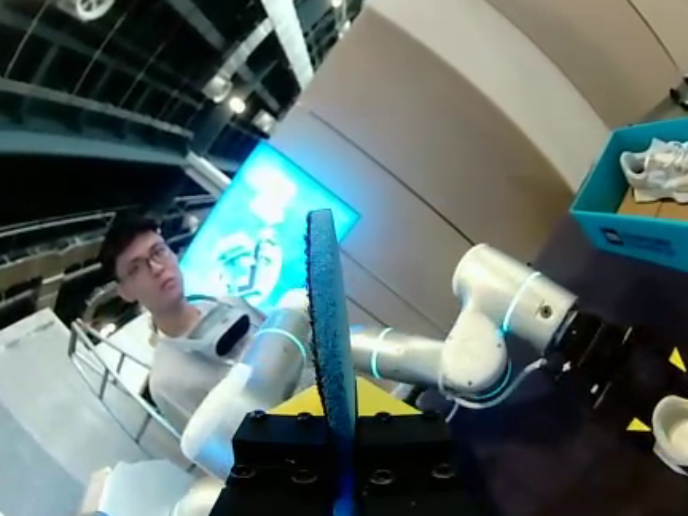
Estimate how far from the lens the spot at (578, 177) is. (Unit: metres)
1.563 metres
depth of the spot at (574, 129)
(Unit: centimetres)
158.9 centimetres
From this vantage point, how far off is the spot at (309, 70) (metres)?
6.235 metres
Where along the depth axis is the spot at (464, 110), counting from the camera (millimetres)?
1554 millimetres
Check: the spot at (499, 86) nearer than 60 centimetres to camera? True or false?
false
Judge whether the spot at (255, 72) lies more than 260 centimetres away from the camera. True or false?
true
